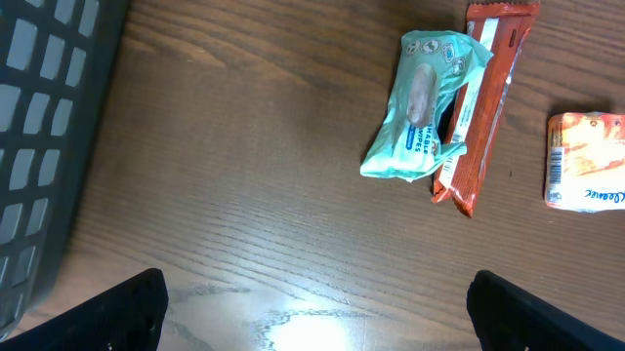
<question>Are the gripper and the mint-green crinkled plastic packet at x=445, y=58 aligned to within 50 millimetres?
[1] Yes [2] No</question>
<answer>2</answer>
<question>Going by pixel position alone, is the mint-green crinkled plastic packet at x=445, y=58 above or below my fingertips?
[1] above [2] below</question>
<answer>1</answer>
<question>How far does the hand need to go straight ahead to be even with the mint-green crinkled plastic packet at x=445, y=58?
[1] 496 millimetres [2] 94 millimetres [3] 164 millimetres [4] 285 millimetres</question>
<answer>3</answer>
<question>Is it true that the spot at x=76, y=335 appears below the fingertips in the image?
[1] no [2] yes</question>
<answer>2</answer>
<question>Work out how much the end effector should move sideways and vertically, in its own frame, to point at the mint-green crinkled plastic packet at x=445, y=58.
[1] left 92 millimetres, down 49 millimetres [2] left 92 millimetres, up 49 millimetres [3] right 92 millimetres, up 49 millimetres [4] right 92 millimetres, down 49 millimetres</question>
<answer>3</answer>
